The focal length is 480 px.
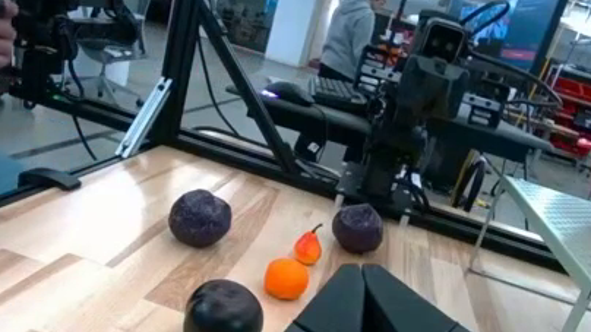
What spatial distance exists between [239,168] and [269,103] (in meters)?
0.338

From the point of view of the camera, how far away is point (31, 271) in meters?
0.384

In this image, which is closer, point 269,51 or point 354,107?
point 354,107

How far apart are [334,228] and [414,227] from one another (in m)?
0.200

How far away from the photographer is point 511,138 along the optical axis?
107.9 centimetres

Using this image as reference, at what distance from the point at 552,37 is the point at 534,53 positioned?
44mm

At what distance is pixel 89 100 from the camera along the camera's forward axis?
83.2cm

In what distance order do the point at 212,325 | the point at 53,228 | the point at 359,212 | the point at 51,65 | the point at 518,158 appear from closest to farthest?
the point at 212,325, the point at 53,228, the point at 359,212, the point at 51,65, the point at 518,158

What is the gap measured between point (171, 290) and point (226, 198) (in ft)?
0.780

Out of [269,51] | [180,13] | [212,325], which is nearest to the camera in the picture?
[212,325]

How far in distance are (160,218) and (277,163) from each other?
0.288 meters

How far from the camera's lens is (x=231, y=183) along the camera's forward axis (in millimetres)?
697

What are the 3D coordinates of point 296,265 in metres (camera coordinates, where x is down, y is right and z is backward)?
(0.096, 0.001, -0.450)

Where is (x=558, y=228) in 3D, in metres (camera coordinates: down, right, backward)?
(0.056, 0.234, -0.407)

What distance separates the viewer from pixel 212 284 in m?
0.345

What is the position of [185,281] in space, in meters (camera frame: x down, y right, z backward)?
(0.105, -0.099, -0.426)

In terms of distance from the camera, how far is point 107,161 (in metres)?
0.649

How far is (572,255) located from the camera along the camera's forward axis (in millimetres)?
346

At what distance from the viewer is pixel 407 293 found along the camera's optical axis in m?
0.085

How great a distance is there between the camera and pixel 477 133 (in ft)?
3.576

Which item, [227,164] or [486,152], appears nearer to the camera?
[227,164]

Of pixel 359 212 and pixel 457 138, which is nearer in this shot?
pixel 359 212

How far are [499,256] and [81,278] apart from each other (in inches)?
22.75
